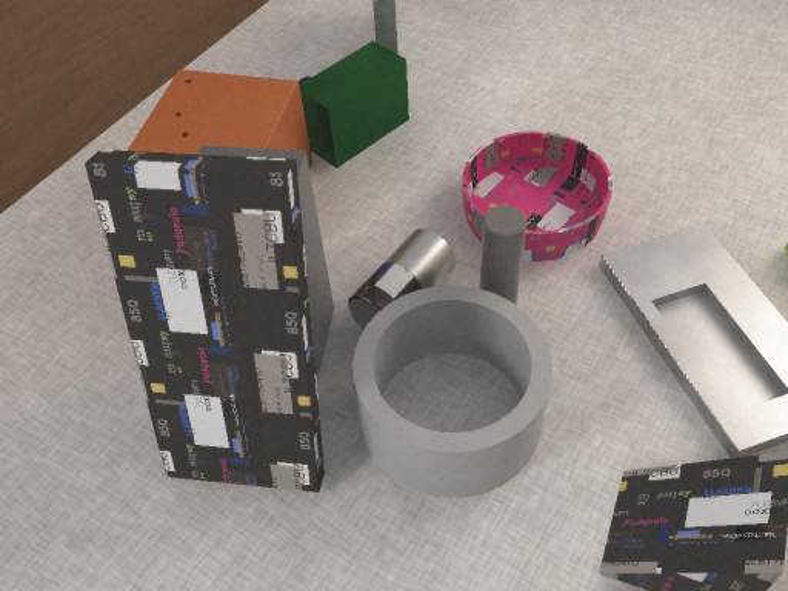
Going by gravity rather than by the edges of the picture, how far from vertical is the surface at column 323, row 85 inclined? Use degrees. 90 deg.
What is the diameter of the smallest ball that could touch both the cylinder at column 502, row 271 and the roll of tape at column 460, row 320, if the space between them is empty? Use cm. 1.2 centimeters.
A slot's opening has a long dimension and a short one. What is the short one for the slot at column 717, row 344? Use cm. 3.5 centimeters.
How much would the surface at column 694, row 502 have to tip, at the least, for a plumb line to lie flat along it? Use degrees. 44 deg.
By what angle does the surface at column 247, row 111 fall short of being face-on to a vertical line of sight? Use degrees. 0 deg.
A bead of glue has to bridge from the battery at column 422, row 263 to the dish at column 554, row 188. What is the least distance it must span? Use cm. 3.1 centimeters.
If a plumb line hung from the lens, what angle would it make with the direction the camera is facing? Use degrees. 39 deg.
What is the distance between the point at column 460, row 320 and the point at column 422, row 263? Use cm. 4.5 centimeters.
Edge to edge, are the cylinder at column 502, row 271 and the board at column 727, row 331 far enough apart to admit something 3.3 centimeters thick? Yes.
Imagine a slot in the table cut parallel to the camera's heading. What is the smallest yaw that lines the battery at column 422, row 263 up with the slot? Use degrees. 40 deg.
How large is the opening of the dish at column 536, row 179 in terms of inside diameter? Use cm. 8.6 centimeters.
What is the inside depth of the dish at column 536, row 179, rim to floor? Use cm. 2.5 centimeters.
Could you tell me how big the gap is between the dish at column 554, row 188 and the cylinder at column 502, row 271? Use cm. 3.1 centimeters.
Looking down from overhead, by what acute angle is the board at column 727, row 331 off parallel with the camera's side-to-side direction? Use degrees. 71 deg.
